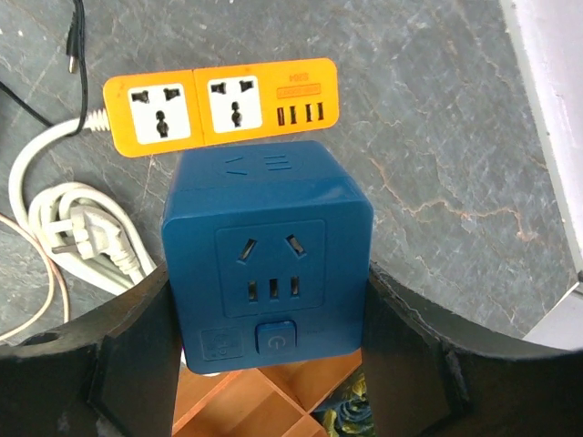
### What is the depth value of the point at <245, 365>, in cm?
12.2

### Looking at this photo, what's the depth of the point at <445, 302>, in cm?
44.4

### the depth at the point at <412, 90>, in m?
0.350

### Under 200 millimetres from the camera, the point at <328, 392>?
No

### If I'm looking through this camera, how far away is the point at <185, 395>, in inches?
12.1

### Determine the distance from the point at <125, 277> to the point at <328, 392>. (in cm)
19.9

